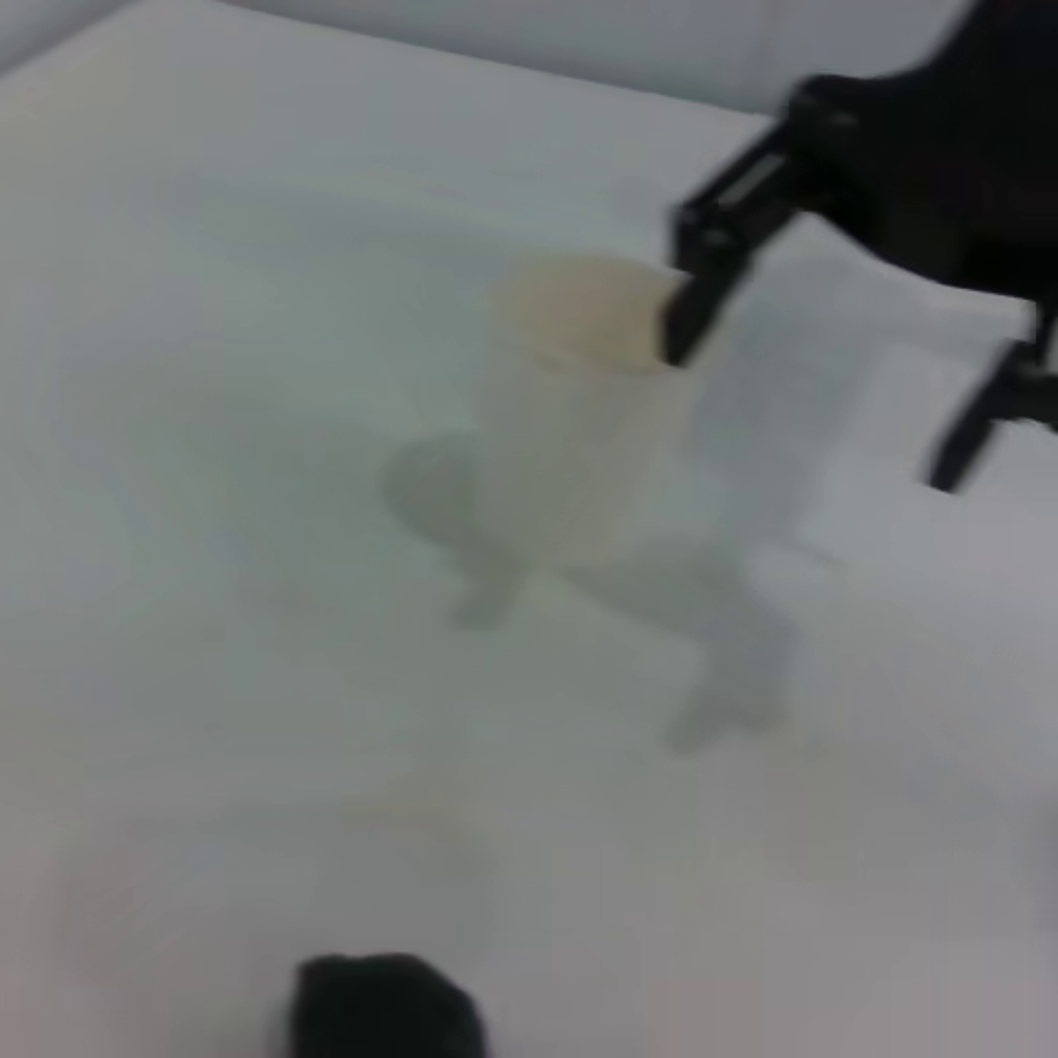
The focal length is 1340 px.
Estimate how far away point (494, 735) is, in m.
0.363
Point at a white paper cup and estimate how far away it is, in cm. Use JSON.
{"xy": [583, 408], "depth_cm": 37.5}
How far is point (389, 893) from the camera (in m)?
0.317
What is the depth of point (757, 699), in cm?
38.8
